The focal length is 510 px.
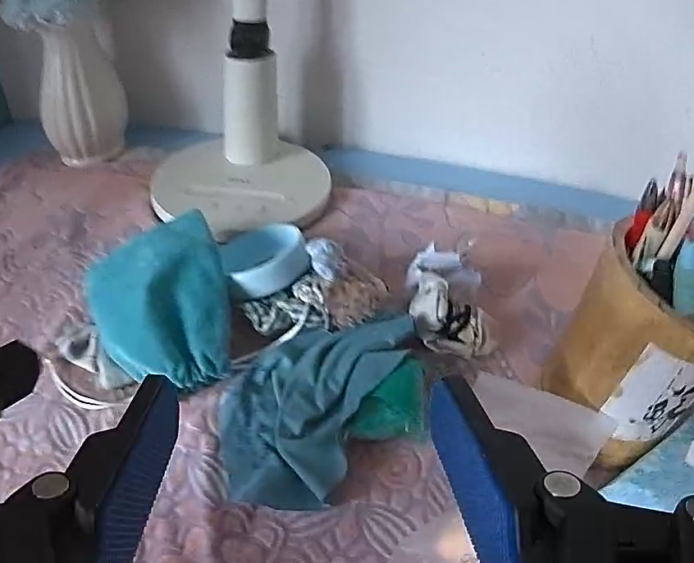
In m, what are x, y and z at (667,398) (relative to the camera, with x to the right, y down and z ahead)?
(0.167, 0.063, 0.220)

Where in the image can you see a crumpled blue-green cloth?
(303, 412)

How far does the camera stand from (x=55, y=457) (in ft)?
0.815

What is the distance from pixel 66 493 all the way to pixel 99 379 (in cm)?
24.9

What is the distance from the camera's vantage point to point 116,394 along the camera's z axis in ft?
0.928

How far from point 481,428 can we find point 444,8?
1.321 feet

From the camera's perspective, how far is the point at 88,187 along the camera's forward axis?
418mm

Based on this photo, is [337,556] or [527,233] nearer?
[337,556]

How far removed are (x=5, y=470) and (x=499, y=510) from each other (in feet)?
0.935

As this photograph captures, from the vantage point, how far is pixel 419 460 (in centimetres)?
26.8

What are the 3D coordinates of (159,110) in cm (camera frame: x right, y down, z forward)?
(-21.6, -19.8, 53.5)

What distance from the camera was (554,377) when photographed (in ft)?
0.912

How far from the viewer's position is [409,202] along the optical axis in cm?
43.6

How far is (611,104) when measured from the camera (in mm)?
420

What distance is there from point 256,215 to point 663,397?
30.8 centimetres

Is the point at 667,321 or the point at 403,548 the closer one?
the point at 667,321

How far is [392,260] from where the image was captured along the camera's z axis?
0.381 meters

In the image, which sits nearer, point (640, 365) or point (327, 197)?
point (640, 365)
